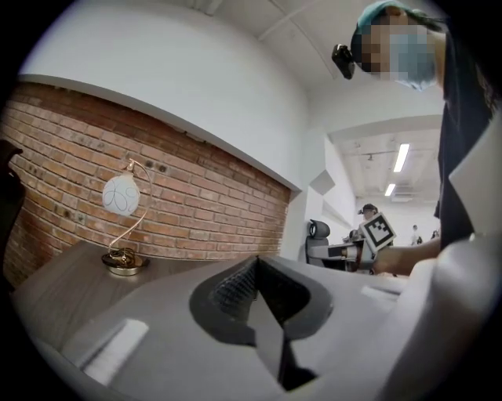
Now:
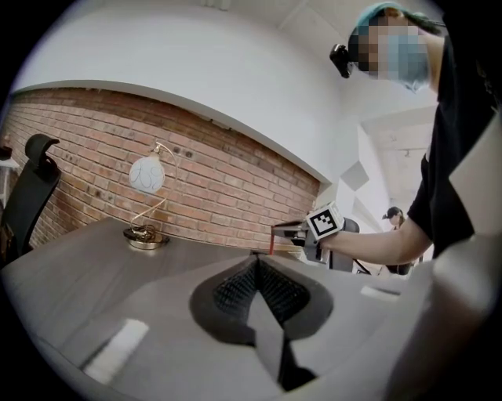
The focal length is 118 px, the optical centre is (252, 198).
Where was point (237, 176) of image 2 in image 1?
[212, 189]
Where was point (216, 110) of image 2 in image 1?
[192, 123]
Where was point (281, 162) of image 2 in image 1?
[254, 174]
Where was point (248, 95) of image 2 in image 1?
[224, 109]
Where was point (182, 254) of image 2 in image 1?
[165, 276]
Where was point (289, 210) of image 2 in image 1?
[264, 218]
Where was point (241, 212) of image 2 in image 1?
[219, 225]
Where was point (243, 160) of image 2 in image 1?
[218, 173]
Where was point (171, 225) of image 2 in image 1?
[148, 245]
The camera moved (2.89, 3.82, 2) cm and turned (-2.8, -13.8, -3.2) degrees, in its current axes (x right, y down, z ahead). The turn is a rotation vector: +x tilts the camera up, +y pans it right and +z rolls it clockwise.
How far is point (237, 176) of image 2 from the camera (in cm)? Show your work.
In image 1: (212, 189)
Lens distortion: small
Corrected for the turn = (212, 189) rotated by (2.8, 13.8, 3.2) degrees = (242, 182)
Parallax in y = 182 − 176 = 6 px, too small to triangulate
Estimated depth ≈ 68.8 cm
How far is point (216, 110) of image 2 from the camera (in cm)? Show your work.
In image 1: (192, 123)
Lens distortion: too large to triangulate
Estimated depth ≈ 47.8 cm
